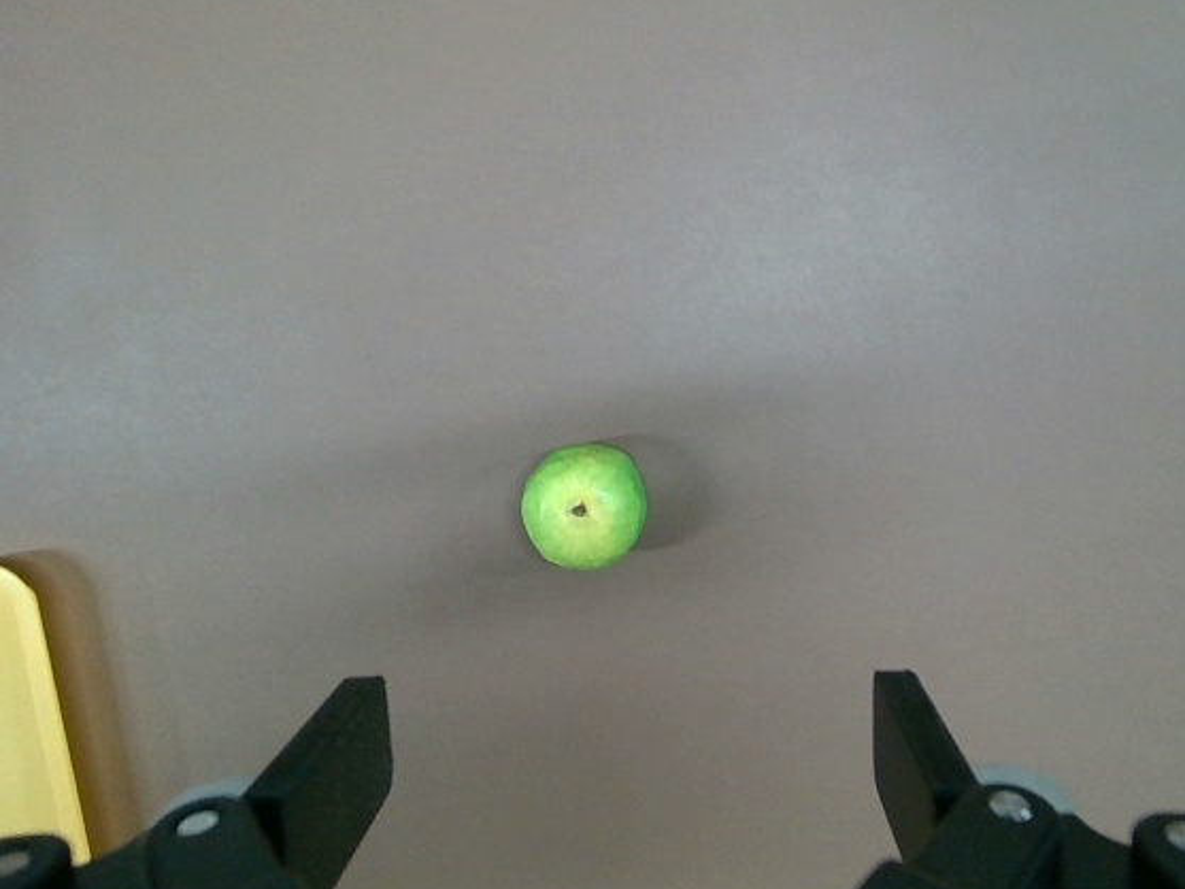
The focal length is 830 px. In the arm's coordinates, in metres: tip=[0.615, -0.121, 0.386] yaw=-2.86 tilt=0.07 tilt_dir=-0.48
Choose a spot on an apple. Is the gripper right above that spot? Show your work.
Apple: at (586, 505)
Where the gripper would land: (696, 438)
Offset right in the image ≈ -0.065 m
Offset up in the image ≈ -0.031 m
Image right, in the arm's axes = (cos(yaw), sin(yaw)) = (cos(-2.86), sin(-2.86)) = (-0.961, -0.278)
Image up, in the arm's axes = (-sin(yaw), cos(yaw)) = (0.278, -0.961)
Move = offset right * image right + offset up * image up = -0.065 * (-0.961, -0.278) + (-0.031) * (0.278, -0.961) = (0.054, 0.048) m
Goal = tip + move = (0.615, -0.121) + (0.054, 0.048) = (0.669, -0.073) m
Distance to move = sqrt(0.054^2 + 0.048^2) = 0.072 m
Lined up (within 0.02 m)? 0.072 >= 0.02, so no
